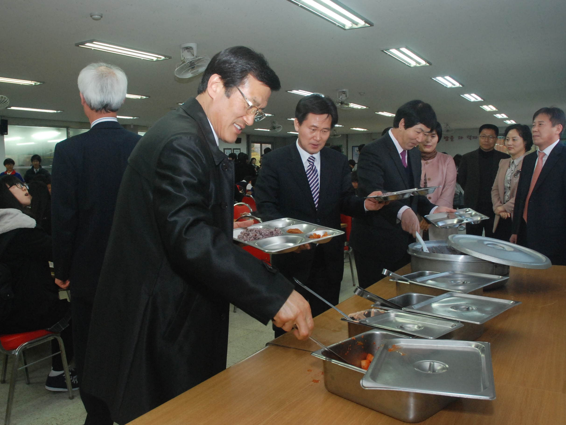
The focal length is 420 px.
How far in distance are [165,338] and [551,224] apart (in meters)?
2.63

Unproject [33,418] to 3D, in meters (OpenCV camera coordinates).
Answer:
(-1.26, 1.04, 2.16)

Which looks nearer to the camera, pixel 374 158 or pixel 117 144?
pixel 117 144

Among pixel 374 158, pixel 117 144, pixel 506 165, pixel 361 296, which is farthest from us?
pixel 506 165

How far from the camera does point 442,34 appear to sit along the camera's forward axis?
5.27m

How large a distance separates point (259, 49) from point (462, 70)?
3560 millimetres

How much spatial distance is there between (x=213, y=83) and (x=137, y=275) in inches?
21.7

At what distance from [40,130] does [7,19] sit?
924 centimetres

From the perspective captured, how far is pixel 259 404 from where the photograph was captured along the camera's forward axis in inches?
33.5

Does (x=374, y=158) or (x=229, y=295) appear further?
(x=374, y=158)

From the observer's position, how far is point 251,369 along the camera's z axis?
1.01 m

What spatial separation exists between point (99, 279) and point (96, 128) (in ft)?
2.87

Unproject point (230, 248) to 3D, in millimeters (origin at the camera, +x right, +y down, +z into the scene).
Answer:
(-125, 86, 1007)

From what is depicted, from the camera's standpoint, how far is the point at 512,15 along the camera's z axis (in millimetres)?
4624

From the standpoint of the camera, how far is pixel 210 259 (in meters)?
0.98

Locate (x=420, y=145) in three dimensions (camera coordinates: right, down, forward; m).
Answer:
(1.17, -0.56, 3.57)

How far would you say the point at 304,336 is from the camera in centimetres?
99

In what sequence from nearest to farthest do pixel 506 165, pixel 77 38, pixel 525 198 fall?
pixel 525 198
pixel 506 165
pixel 77 38

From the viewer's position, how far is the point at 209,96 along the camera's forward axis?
3.86ft

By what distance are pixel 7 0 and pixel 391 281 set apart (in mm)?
4354

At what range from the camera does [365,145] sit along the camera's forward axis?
2503mm

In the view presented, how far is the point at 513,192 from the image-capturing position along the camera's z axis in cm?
371

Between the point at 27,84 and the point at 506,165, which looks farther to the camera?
the point at 27,84
